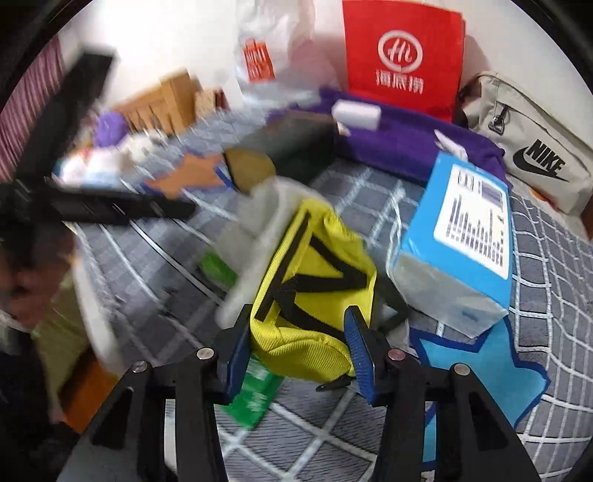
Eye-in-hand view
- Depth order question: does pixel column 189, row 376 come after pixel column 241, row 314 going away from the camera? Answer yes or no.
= No.
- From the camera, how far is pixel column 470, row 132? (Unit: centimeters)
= 28.4
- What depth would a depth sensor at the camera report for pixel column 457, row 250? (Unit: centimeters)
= 11.9
